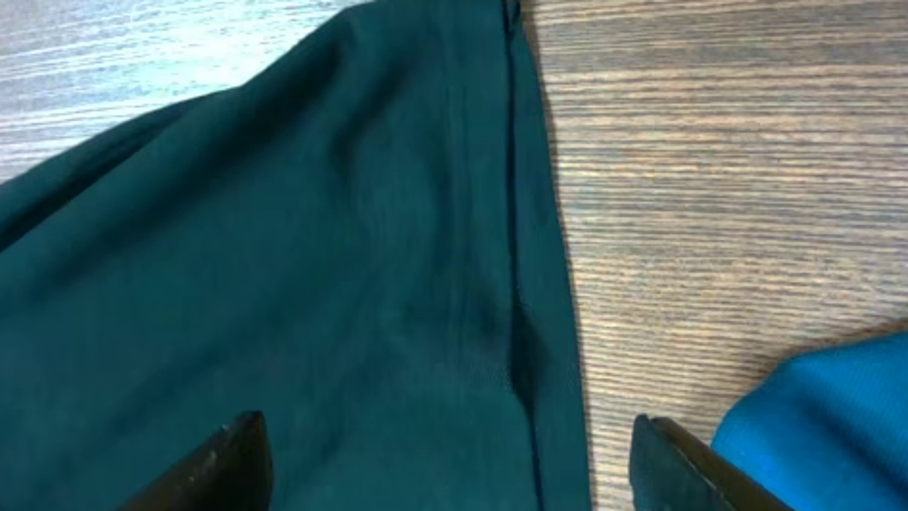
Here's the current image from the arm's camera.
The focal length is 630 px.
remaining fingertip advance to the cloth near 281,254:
11.8 cm
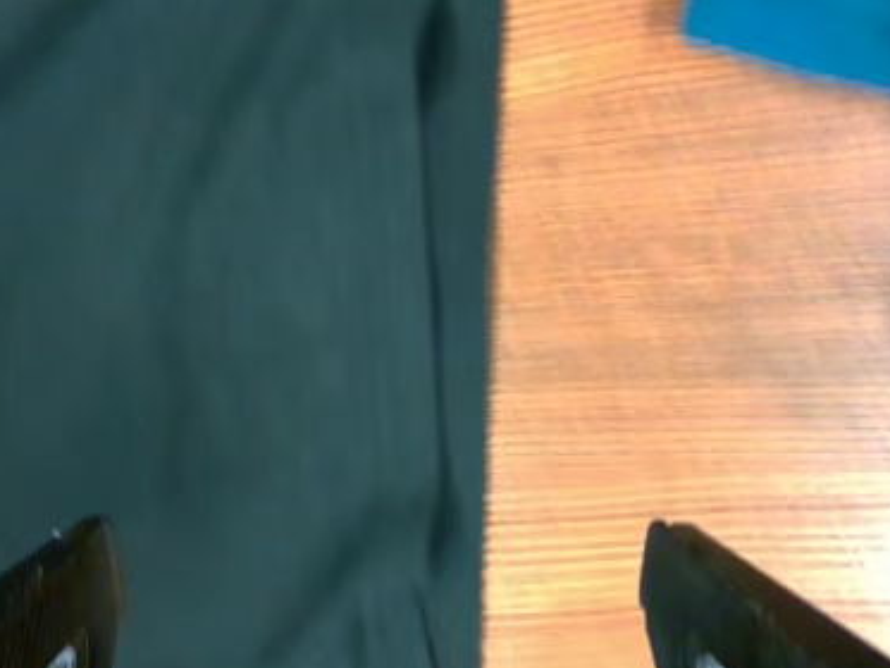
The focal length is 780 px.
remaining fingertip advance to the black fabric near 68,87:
17.6 cm
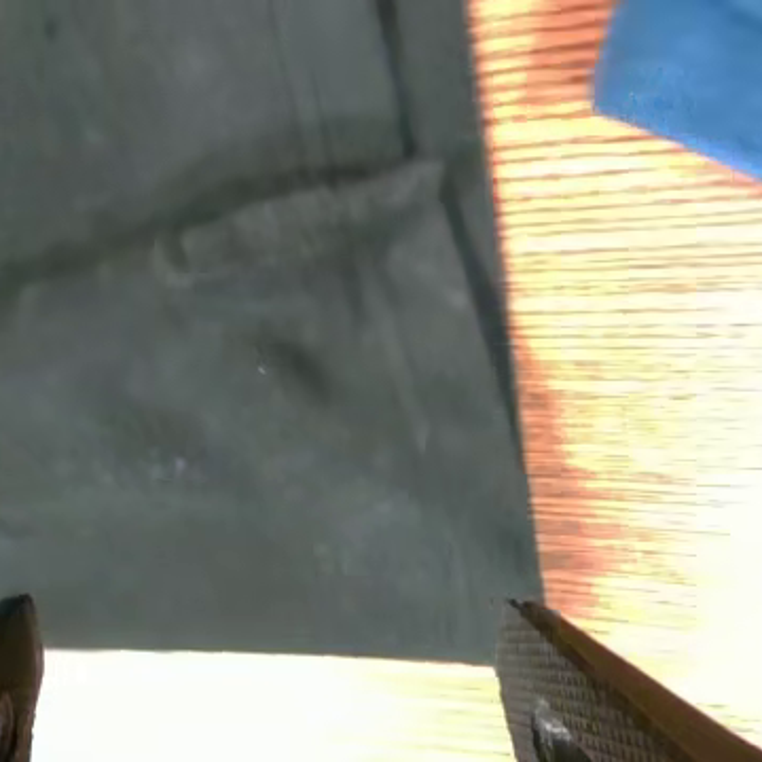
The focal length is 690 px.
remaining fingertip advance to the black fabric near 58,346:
8.4 cm
